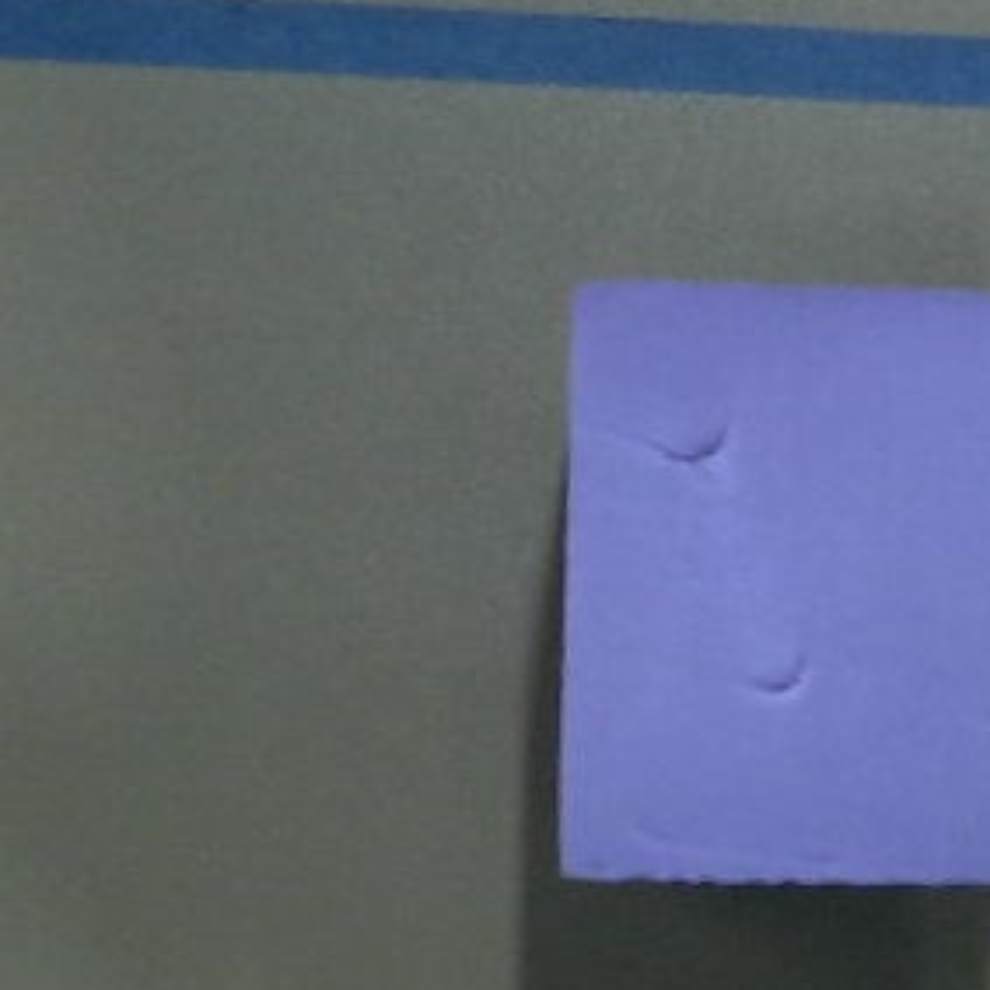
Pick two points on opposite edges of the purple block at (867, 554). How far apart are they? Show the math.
Actual size ≈ 5.9 cm
Opposite edges: (863, 879), (872, 291)
Size in pixels = √((872 − 863)² + (879 − 291)²) = 588 px
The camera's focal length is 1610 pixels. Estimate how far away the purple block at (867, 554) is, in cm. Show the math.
Depth = focal length × actual size / size in pixels = 1610 × 5.9 / 588 = 16.2 cm
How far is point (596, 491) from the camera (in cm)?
16.1
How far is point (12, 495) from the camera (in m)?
0.218
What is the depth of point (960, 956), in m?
0.220
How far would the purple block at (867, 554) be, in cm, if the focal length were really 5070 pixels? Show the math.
Depth = focal length × actual size / size in pixels = 5070 × 5.9 / 588 = 50.9 cm
